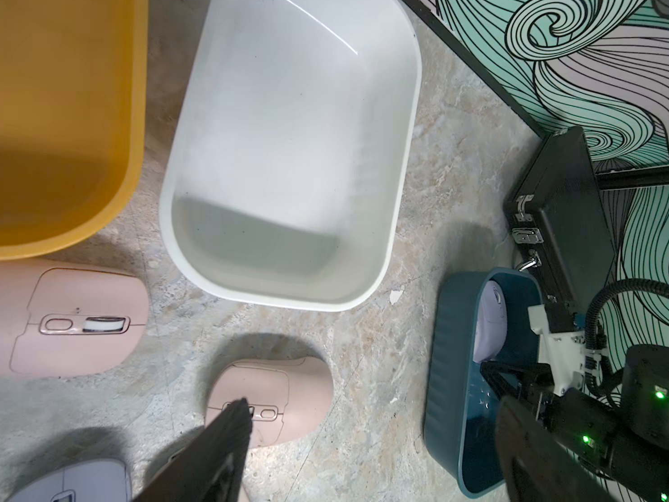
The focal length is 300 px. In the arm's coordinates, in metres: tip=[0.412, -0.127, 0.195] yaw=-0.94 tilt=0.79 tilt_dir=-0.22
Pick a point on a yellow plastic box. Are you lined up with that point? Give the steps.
Yellow plastic box: pixel (38, 100)
Going straight down, the gripper lands at: (233, 309)
Gap right in the image ~ -0.106 m
Gap up in the image ~ 0.126 m
Image right, in the arm's axes = (cos(yaw), sin(yaw)) = (cos(-0.94), sin(-0.94)) = (0.590, -0.808)
Image up, in the arm's axes = (-sin(yaw), cos(yaw)) = (0.808, 0.590)
Move = gap right * image right + gap up * image up = -0.106 * (0.590, -0.808) + 0.126 * (0.808, 0.590) = (0.039, 0.160) m
Goal = tip + move = (0.412, -0.127) + (0.039, 0.160) = (0.451, 0.033) m
Length of the move = sqrt(0.039**2 + 0.160**2) = 0.165 m
Lined up (within 0.02 m)? 0.165 >= 0.02, so no
